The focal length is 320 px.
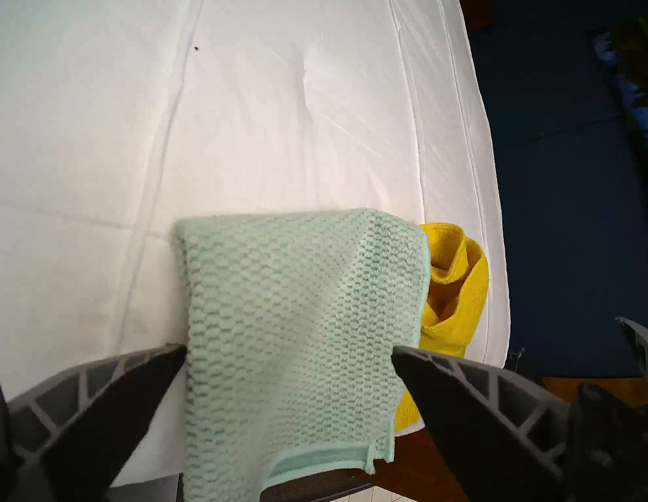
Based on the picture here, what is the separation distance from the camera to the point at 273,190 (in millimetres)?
169

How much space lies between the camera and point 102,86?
10.1cm

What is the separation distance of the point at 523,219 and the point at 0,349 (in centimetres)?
152.8

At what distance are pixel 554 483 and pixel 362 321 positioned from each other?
136 millimetres

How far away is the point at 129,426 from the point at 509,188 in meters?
1.567

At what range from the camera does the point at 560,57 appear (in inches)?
50.67

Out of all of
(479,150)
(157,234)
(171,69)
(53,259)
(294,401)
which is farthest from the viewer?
(479,150)

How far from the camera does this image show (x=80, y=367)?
0.229ft

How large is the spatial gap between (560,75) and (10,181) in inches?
72.20

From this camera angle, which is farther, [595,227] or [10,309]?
[595,227]

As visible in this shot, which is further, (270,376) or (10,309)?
(270,376)

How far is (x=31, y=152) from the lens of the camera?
0.260ft

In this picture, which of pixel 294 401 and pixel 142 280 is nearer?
pixel 142 280

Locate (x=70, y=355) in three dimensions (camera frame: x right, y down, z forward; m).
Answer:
(-0.076, 0.032, 0.081)

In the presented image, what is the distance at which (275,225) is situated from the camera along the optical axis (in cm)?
14.3

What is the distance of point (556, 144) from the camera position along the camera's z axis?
1249 millimetres

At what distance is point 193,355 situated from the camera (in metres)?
0.109

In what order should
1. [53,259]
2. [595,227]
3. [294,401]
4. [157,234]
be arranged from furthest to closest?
[595,227] > [294,401] > [157,234] > [53,259]

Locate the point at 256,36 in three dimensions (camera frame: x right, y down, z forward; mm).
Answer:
(-40, -136, 190)

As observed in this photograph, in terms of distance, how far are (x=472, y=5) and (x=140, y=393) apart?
2.048 meters

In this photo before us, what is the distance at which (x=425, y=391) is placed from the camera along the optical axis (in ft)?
0.304

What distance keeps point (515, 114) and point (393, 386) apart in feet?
5.333

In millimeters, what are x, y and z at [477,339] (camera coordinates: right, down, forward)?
(189, 107, 386)
